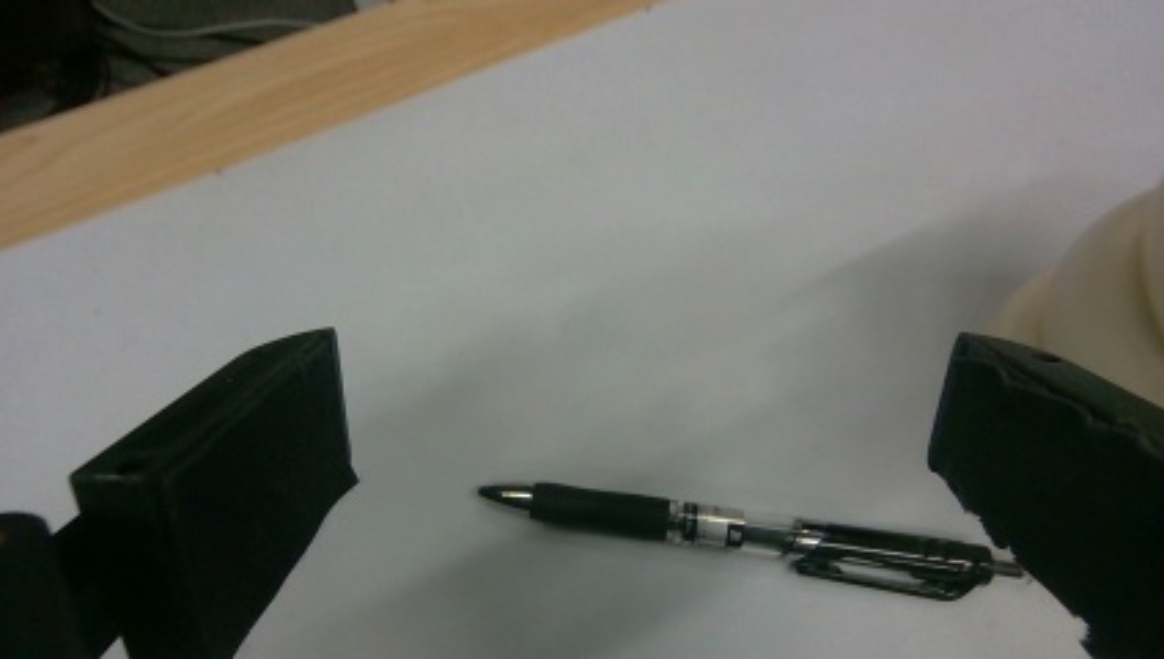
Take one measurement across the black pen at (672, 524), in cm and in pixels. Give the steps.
Real span ~ 14.3 cm
Opposite edges: (478, 492), (993, 577)
Span in the image = sqrt((993 - 478)**2 + (577 - 492)**2) = 522 px
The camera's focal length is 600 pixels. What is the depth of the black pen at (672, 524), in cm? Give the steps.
Distance = focal length * real span / span in the image = 600 * 14.3 / 522 = 16.4 cm
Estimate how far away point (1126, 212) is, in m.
0.142
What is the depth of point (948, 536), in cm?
16.8
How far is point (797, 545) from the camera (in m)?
0.163
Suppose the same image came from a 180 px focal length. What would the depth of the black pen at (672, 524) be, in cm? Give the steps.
Distance = focal length * real span / span in the image = 180 * 14.3 / 522 = 4.9 cm
